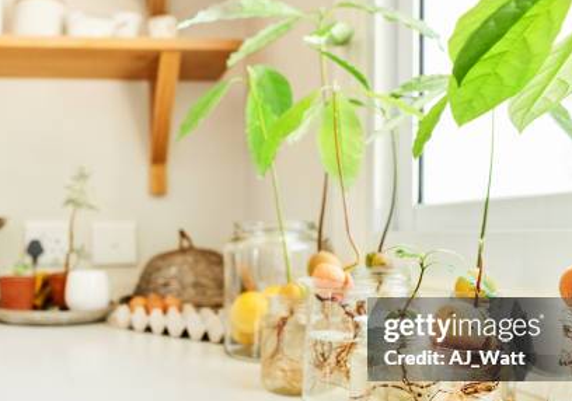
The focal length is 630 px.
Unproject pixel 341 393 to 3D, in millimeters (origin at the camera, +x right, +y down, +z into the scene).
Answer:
(54, 189, 606)

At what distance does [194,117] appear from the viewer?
2.65ft

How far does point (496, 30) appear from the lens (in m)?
0.31

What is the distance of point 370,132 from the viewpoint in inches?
39.3

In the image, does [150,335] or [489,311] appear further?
[150,335]

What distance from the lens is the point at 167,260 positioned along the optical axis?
1.40 m

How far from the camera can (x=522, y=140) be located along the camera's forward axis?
74 cm

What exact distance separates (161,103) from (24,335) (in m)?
0.63

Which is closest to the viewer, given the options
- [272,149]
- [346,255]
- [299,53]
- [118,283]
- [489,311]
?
[489,311]

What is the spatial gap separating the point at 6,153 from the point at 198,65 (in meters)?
0.58

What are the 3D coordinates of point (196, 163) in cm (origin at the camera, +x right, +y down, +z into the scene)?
(-25, -10, 178)

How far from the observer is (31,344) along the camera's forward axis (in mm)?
1101

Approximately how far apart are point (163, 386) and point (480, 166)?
503mm

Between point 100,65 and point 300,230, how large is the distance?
0.81 meters

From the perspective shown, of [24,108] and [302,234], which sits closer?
[302,234]

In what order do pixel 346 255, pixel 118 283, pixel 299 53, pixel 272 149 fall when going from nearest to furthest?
pixel 272 149 → pixel 346 255 → pixel 299 53 → pixel 118 283

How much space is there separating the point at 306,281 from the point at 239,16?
308 millimetres

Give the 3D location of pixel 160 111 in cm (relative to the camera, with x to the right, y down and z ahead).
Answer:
(-31, -22, 156)

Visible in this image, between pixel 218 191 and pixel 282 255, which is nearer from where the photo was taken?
pixel 282 255

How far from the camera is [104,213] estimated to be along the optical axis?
1.72 metres

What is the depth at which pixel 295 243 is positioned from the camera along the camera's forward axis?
108 centimetres

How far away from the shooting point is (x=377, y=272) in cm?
62

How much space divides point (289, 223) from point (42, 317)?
2.01 feet
